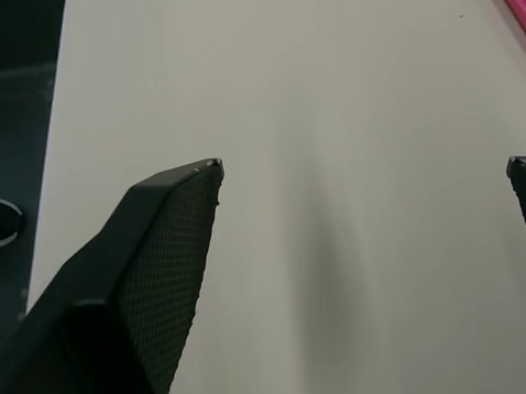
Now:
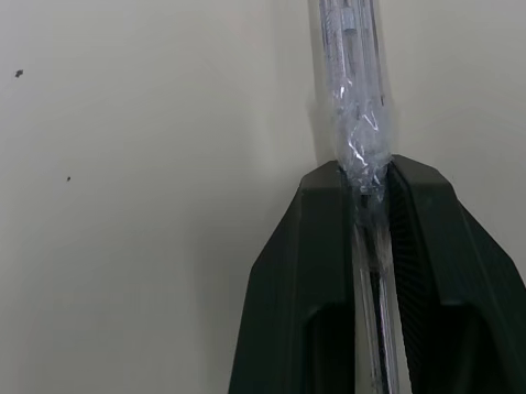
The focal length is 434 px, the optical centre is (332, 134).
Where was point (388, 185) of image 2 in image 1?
on the gripper
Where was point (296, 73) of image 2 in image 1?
out of view
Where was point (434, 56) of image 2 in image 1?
out of view
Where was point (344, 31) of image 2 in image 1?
out of view
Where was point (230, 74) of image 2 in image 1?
out of view
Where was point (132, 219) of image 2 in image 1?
out of view
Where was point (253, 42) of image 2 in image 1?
out of view
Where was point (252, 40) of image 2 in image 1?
out of view
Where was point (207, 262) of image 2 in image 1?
out of view
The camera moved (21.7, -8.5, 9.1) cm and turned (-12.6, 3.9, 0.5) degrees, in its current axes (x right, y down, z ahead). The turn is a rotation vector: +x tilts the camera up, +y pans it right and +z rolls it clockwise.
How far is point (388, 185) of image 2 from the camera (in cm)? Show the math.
In image 1: it moves with the camera, so can't triangulate
Depth ~ 9.1 cm
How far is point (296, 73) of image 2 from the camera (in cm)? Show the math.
In image 1: out of view, so can't triangulate
Depth ~ 11.1 cm
